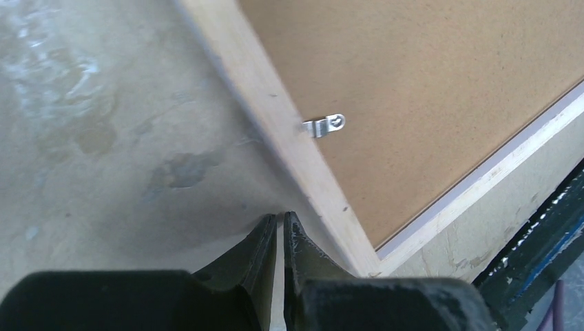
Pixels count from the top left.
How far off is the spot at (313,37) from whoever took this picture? About 0.12 m.
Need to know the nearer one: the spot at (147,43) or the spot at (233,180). The spot at (147,43).
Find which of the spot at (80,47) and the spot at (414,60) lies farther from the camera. The spot at (414,60).
